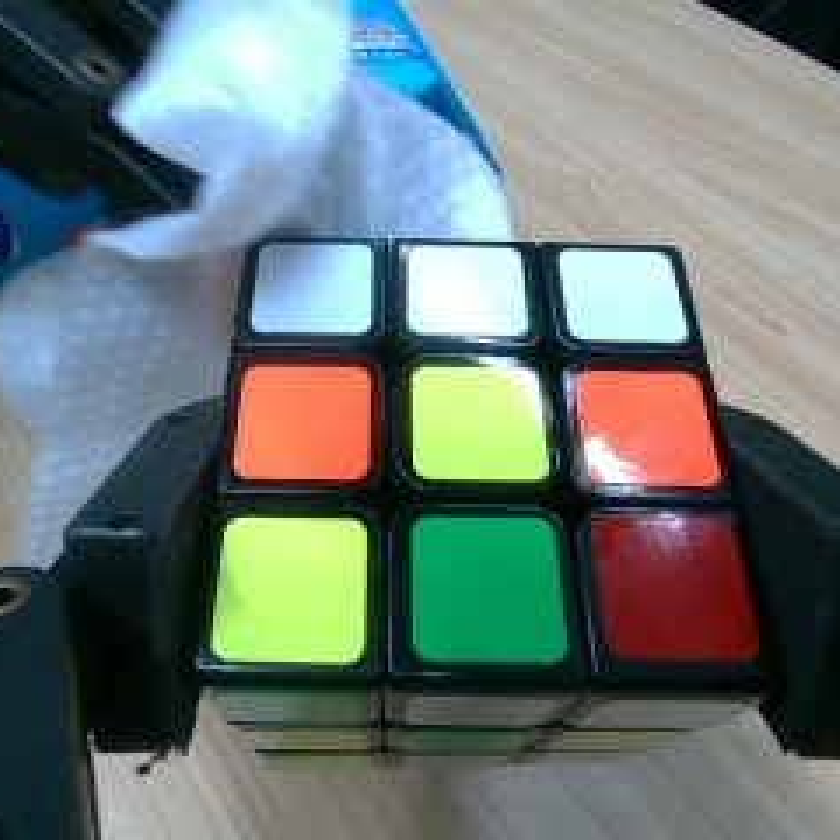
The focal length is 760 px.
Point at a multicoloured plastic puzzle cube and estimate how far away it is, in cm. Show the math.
Position in the image: (481, 607)
Opposite edges: (218, 504), (736, 504)
Apparent size = 736 - 218 = 518 px
Physical size: about 4.9 cm
Distance = focal length * physical size / apparent size = 760 * 4.9 / 518 = 7.2 cm
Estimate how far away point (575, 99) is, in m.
0.356
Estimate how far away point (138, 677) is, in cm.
6.3
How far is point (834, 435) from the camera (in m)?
0.233
